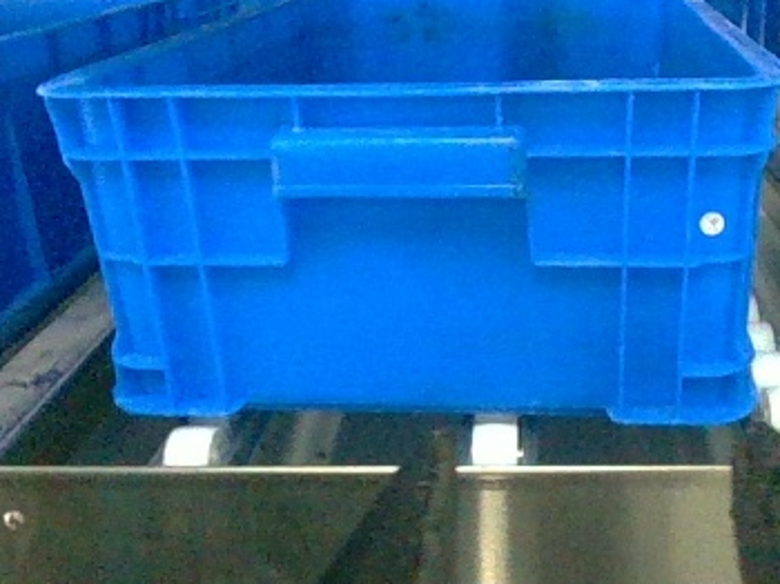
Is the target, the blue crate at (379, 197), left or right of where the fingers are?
left
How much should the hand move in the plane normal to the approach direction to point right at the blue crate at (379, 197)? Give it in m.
0.059 to the left, 0.087 down
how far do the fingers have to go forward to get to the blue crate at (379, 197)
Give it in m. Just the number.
0.248
